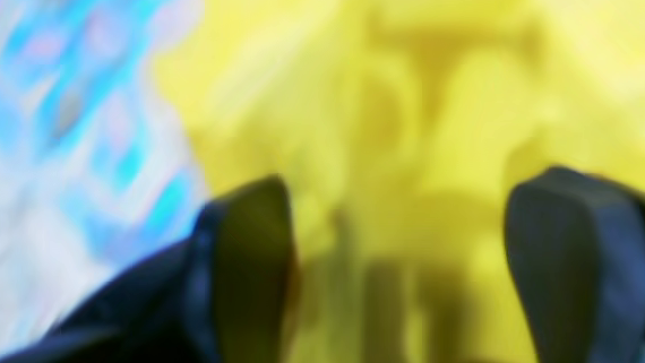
Where along the depth axis is the point at (495, 271), counting from the camera? Round it.
5 inches
Is the point at (314, 0) in excess of 10 inches from the lens? Yes or no?
no
Need depth of the point at (156, 87) from the camera. Round it.
6 inches
